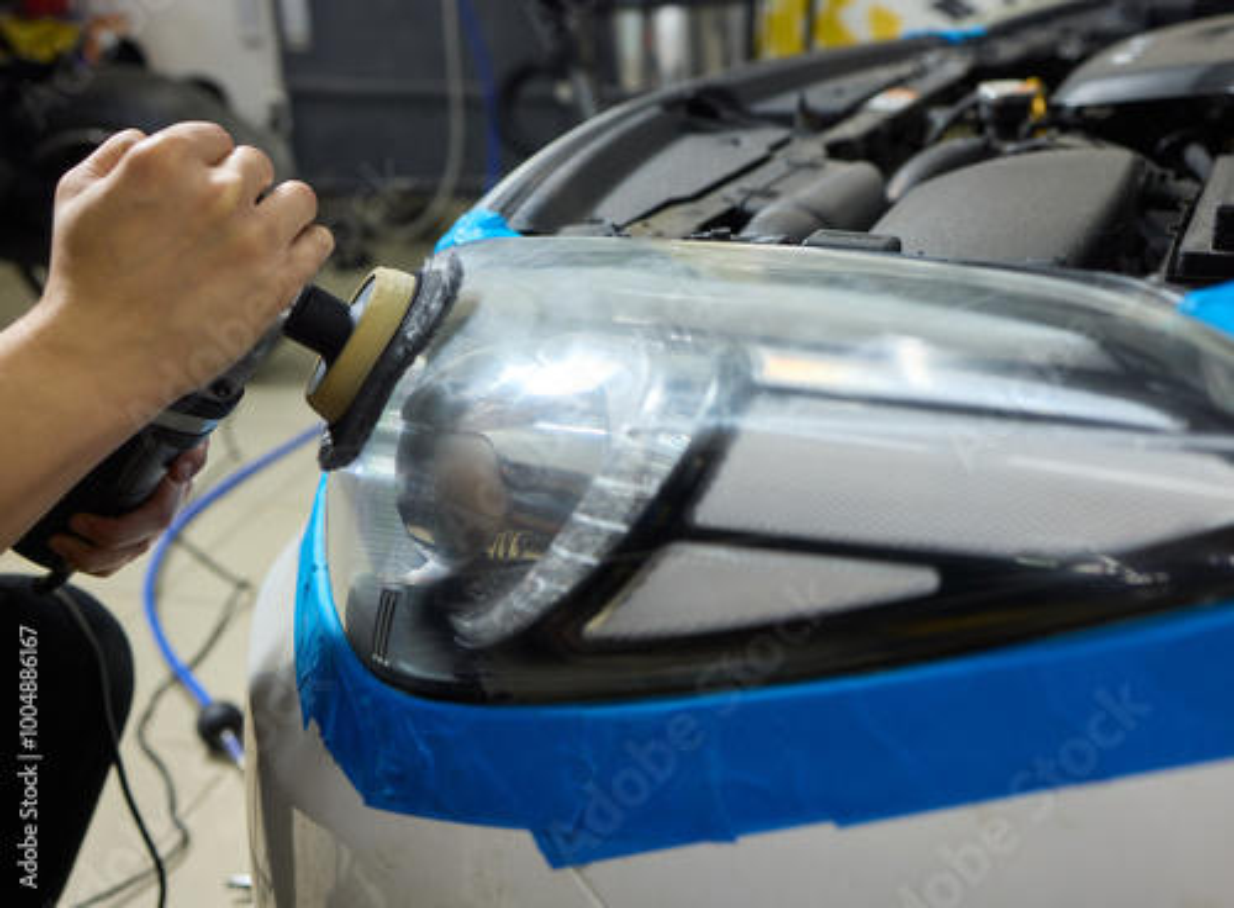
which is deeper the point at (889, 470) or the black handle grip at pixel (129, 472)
the black handle grip at pixel (129, 472)

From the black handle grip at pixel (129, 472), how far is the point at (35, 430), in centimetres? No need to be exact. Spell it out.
ten centimetres

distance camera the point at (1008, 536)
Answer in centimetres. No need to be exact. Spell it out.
fifty-six centimetres

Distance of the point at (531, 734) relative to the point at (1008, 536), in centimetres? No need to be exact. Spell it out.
eighteen centimetres

